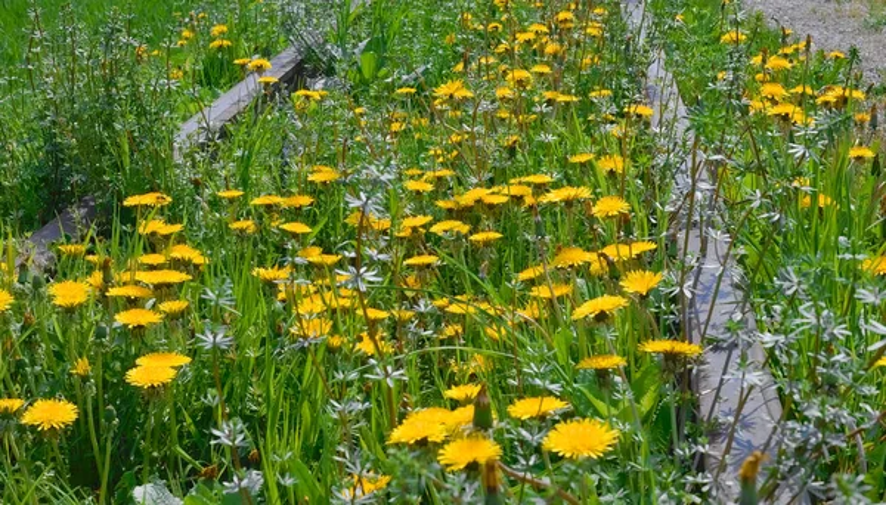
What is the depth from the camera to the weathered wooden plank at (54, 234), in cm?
395.5
